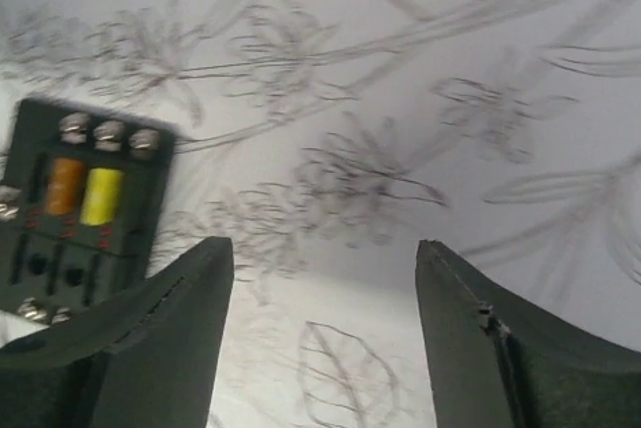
The distance from the fingertips to the yellow fuse at (103,183) is 8.2 cm.
